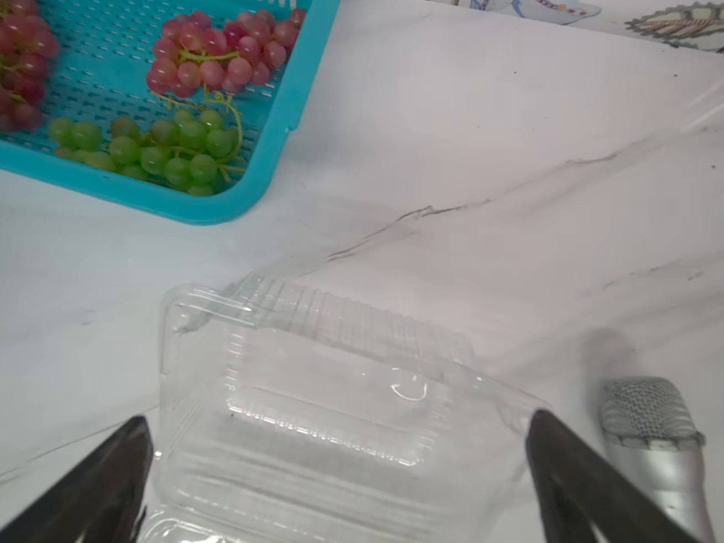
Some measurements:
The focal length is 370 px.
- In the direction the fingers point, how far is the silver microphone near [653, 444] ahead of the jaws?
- About 0.087 metres
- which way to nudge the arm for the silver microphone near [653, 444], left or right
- Right
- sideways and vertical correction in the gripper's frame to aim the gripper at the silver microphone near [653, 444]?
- 0.192 metres right; 0.118 metres down
